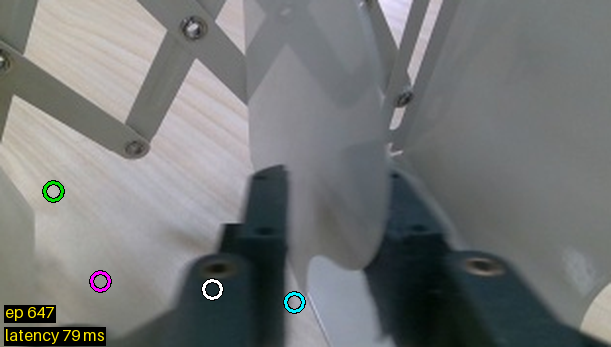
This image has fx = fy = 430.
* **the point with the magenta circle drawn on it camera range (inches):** 7.3
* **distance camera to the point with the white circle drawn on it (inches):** 2.6
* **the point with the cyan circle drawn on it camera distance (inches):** 7.4
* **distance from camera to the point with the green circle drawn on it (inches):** 8.3
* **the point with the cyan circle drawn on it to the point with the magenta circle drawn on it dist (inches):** 3.4
